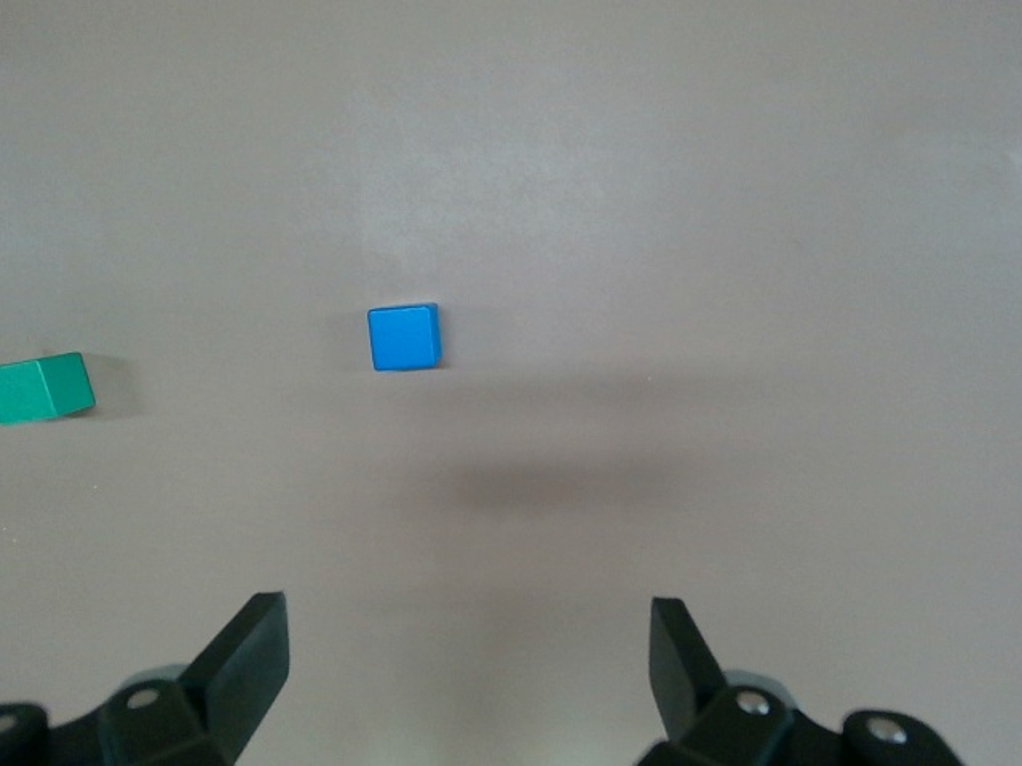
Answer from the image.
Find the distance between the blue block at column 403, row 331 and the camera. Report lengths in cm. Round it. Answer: 49 cm.
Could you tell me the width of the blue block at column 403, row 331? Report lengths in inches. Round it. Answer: 2 in.
